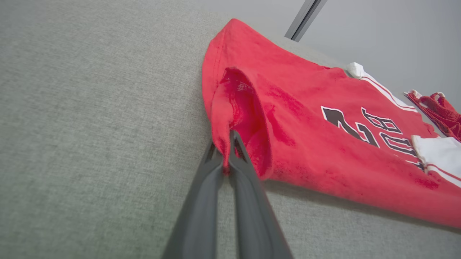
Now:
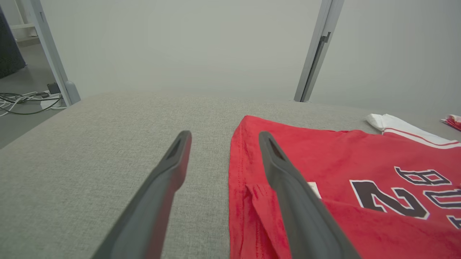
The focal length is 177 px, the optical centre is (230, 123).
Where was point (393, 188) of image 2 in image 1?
[356, 123]
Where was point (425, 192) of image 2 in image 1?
[381, 133]
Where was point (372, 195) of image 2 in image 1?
[338, 122]
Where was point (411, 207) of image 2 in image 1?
[367, 140]
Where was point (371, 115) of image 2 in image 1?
[353, 63]
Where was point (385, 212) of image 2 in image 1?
[346, 135]
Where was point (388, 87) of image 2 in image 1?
[369, 56]
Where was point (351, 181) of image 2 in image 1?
[322, 107]
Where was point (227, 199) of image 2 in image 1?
[195, 89]
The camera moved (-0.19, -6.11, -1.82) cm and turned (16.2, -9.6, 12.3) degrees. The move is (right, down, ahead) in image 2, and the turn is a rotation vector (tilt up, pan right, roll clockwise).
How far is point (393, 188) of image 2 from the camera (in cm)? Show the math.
Match in image 1: (356, 123)
Lens distortion: too large to triangulate
Depth by eye ≈ 20.9 cm
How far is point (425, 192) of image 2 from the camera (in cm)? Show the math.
Match in image 1: (381, 133)
Lens distortion: too large to triangulate
Depth by eye ≈ 20.7 cm
